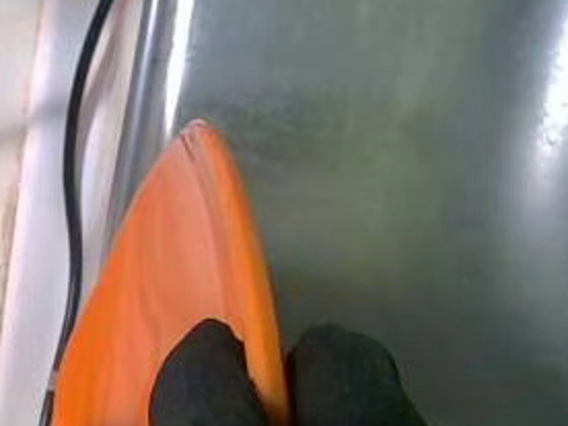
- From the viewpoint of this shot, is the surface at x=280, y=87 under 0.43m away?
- yes
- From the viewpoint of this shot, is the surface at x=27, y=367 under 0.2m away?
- no
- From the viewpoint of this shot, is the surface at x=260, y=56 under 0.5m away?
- yes
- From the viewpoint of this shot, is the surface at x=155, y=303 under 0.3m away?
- yes
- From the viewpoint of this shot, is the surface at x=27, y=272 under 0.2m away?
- no
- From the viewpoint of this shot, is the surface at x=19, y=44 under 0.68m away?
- yes
